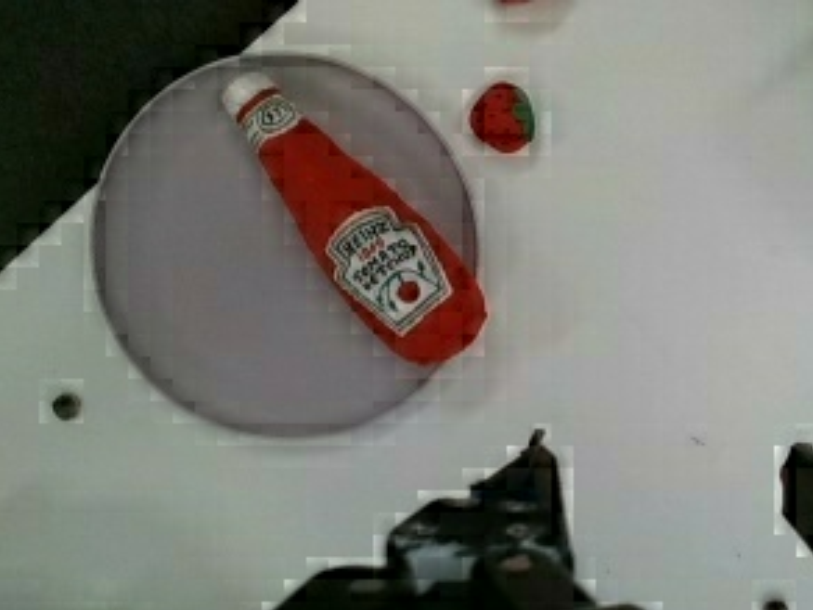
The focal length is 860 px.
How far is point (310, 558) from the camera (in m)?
0.543
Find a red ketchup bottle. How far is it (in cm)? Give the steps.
Position in the image: (399, 274)
Edge pixels: (310, 247), (382, 185)
Apparent size = sqrt((382 - 310)**2 + (247 - 185)**2) = 95 px
Actual size ~ 5.4 cm
Depth = focal length * actual size / apparent size = 860 * 5.4 / 95 = 48.9 cm
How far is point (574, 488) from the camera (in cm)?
55.6
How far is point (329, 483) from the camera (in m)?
0.544
